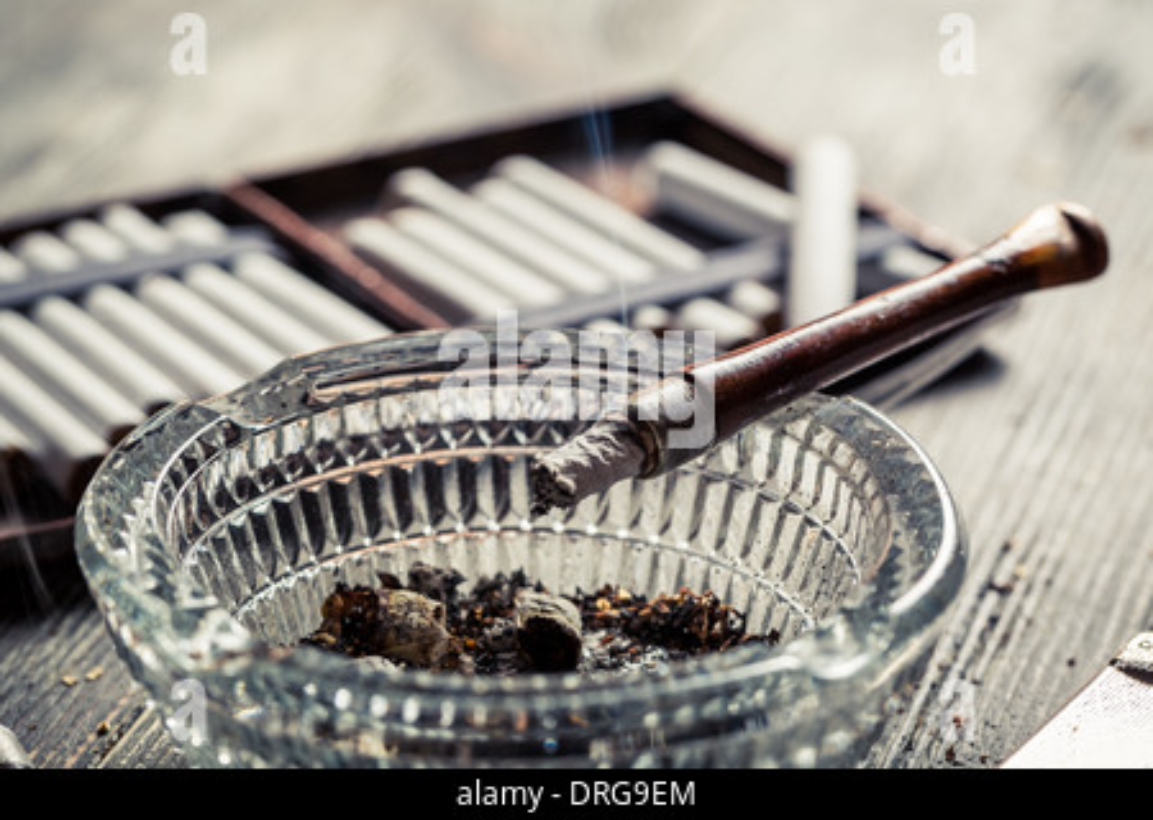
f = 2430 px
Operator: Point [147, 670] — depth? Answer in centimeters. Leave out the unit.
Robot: 25.8
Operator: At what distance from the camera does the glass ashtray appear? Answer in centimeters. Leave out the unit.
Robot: 31.3
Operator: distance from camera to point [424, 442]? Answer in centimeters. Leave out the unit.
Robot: 31.0
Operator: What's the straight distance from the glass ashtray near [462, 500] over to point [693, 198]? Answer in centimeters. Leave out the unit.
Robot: 15.6
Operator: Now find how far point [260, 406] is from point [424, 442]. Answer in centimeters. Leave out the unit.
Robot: 2.2
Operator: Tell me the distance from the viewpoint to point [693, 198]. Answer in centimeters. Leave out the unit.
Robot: 45.5
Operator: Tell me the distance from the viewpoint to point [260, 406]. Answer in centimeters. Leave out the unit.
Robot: 30.1
